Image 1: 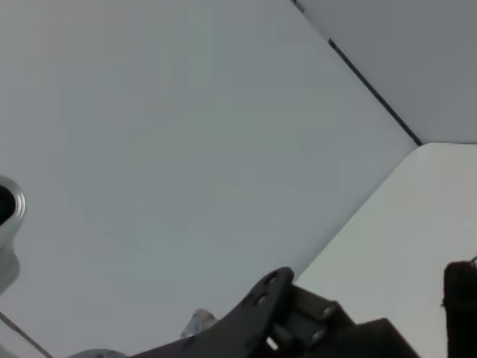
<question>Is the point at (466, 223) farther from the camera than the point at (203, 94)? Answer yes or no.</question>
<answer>No.</answer>
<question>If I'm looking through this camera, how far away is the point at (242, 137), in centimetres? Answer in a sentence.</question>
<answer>Along the camera's viewing axis, the point at (242, 137) is 79.4cm out.</answer>
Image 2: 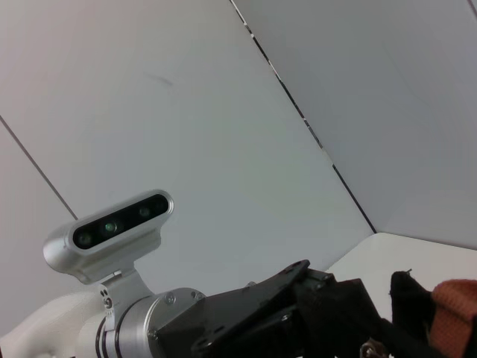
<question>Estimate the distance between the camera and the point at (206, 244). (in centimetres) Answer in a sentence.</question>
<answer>From the lens, the point at (206, 244) is about 77.6cm away.</answer>
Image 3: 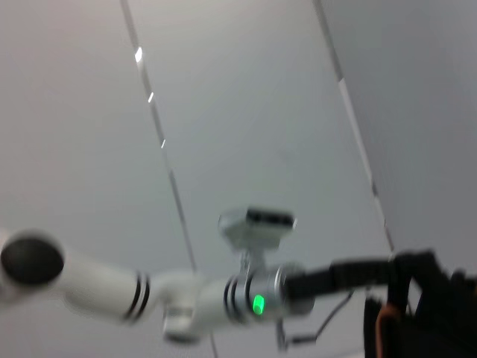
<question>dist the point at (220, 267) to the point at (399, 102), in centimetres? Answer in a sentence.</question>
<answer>The Euclidean distance from the point at (220, 267) to the point at (399, 102) measures 46.5cm.</answer>
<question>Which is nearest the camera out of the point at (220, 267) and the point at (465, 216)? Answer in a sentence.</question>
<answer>Measured from the camera, the closer of the point at (220, 267) and the point at (465, 216) is the point at (465, 216).</answer>
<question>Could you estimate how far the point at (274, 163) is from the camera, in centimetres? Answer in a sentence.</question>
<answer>The distance from the camera to the point at (274, 163) comes out to 94.1cm.</answer>
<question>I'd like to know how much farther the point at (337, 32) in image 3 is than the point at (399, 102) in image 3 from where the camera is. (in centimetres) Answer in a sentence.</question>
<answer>The depth offset of the point at (337, 32) in image 3 relative to the point at (399, 102) in image 3 is 13.8cm.</answer>
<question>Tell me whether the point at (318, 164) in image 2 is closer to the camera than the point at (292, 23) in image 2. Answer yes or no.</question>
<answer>No.</answer>
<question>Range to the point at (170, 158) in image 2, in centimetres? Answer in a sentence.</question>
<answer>Seen from the camera, the point at (170, 158) in image 2 lies at a depth of 75.1cm.</answer>
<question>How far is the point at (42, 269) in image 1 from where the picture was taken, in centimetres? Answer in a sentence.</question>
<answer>The distance from the camera to the point at (42, 269) in image 1 comes out to 74.4cm.</answer>
